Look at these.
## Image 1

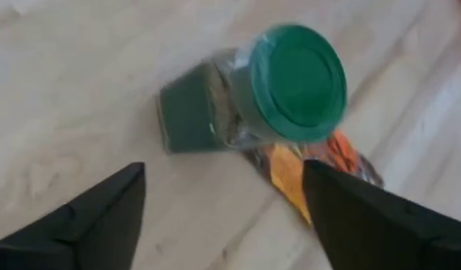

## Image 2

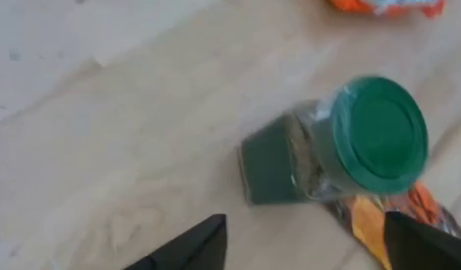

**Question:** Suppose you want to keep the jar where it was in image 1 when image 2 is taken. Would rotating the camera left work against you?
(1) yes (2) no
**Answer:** (1)

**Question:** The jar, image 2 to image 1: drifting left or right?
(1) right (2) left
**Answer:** (2)

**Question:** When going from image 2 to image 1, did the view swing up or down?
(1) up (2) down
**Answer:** (2)

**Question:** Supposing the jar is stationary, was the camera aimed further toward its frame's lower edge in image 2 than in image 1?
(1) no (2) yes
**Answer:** (1)

